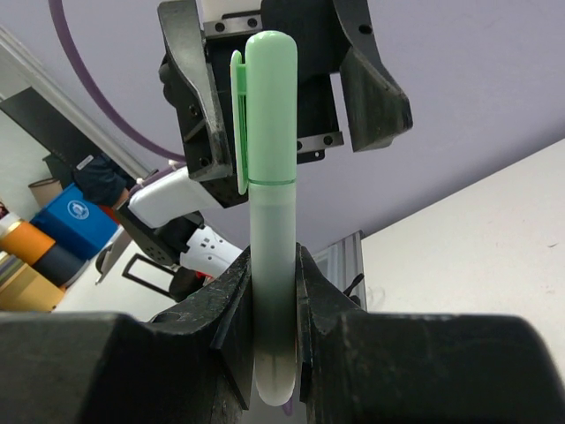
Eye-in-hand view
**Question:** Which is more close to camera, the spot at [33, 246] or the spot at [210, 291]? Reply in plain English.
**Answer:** The spot at [210, 291] is in front.

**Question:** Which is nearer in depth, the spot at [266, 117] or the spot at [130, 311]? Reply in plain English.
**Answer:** That's the spot at [266, 117].

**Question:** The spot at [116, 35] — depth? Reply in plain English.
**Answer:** 62.8cm from the camera.

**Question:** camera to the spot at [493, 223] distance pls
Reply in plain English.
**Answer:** Estimated at 59.6cm.

